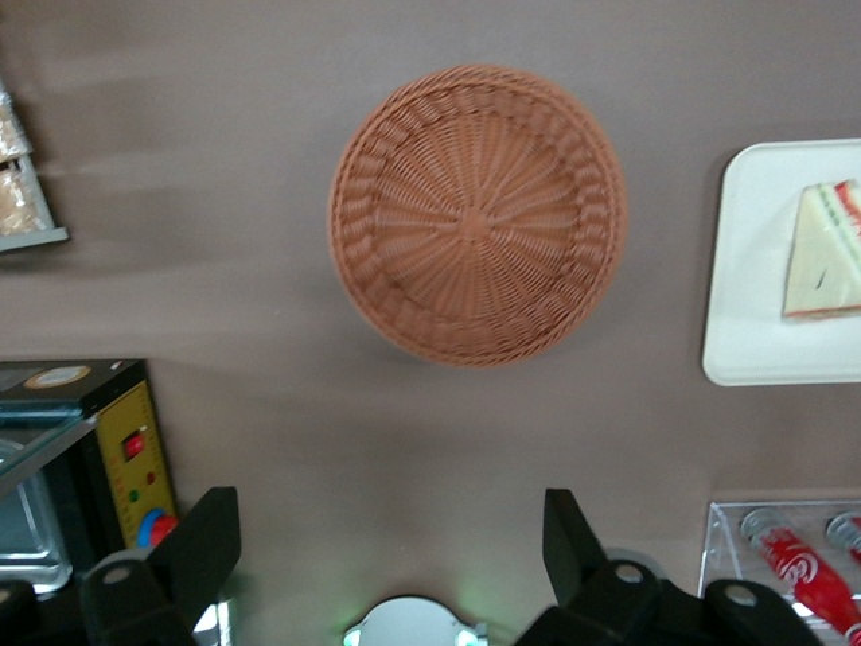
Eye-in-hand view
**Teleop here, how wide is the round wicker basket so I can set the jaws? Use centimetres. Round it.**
The round wicker basket measures 29 cm across.

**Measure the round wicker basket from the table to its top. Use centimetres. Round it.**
The round wicker basket rises 6 cm from the table.

